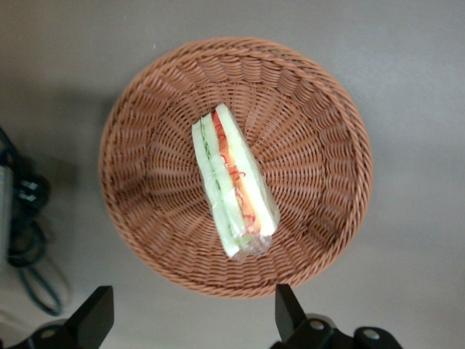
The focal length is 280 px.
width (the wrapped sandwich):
5.4cm
